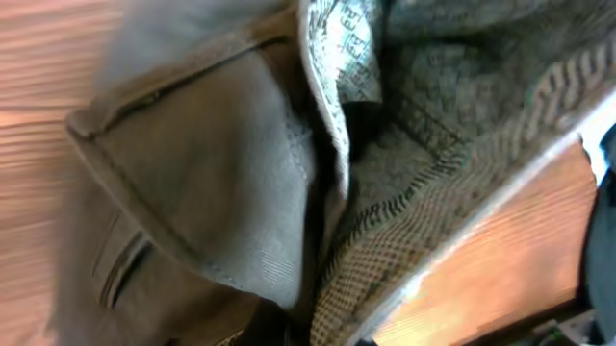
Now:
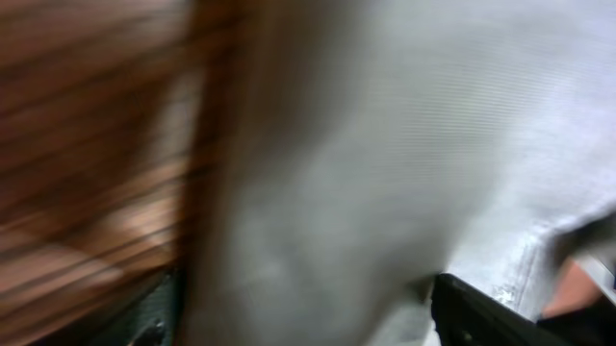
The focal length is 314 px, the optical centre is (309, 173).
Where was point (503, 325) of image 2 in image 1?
on the gripper
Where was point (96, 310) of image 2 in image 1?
on the gripper
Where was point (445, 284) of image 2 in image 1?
on the gripper
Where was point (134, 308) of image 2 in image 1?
on the gripper
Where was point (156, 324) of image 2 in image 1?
on the gripper
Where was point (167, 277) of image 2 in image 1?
on the gripper
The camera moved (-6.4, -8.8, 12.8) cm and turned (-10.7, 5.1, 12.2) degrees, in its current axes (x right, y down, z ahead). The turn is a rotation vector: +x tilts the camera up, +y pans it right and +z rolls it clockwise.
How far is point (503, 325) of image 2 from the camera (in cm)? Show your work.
In image 1: it moves with the camera, so can't triangulate
Depth by eye ≈ 6.3 cm
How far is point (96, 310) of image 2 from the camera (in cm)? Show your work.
In image 1: it moves with the camera, so can't triangulate
Depth by eye ≈ 6.5 cm
